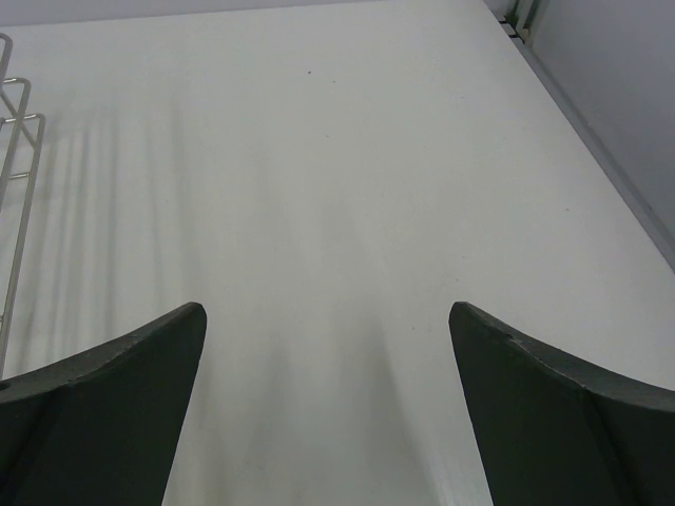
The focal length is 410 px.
> Exercise: find the lateral displacement from the fingertips to the rack at (17, 120).
(A) left 24.8 centimeters
(B) right 24.8 centimeters
(A)
> how far forward must the claw go to be level with the rack at (17, 120)
(A) 21.0 centimeters
(B) 9.7 centimeters
(C) 14.3 centimeters
(D) 6.6 centimeters
(A)
